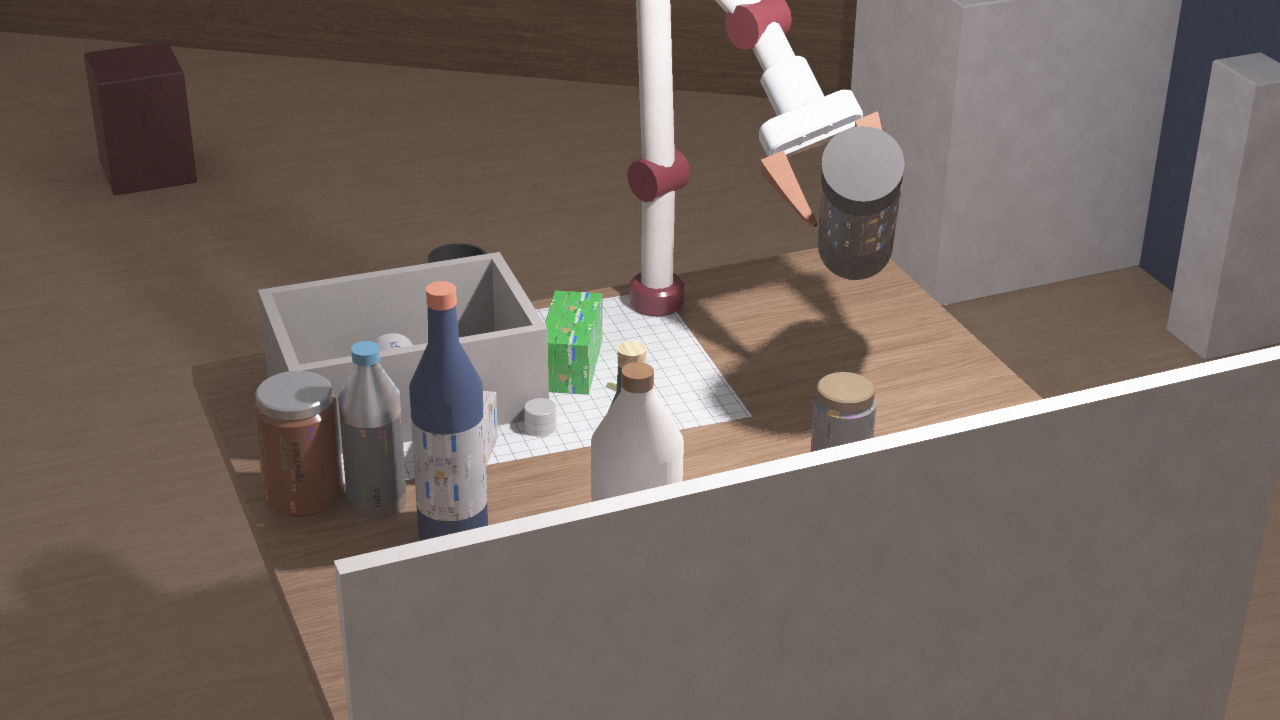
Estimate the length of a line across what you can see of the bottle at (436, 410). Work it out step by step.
Real size ≈ 7.3 cm
Edge pixels: (411, 412), (482, 407)
Size in pixels = √((482 - 411)² + (412 - 407)²) = 71 px
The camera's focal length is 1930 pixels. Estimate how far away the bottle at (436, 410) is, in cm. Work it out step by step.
Depth = focal length × real size / size in pixels = 1930 × 7.3 / 71 = 198.4 cm
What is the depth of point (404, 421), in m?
2.230
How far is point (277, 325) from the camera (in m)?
2.236
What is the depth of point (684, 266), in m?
4.290
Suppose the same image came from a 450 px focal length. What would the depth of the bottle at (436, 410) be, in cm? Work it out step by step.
Depth = focal length × real size / size in pixels = 450 × 7.3 / 71 = 46.3 cm
